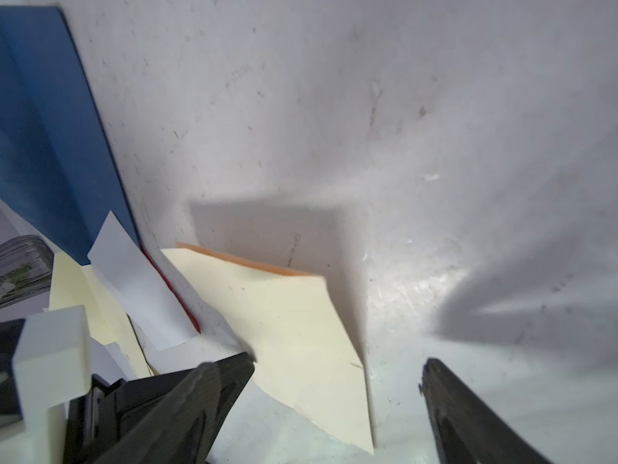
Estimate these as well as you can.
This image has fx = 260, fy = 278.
Query: Are the gripper fingertips closer than 500 millimetres to the paper at (127, 274)?
Result: Yes.
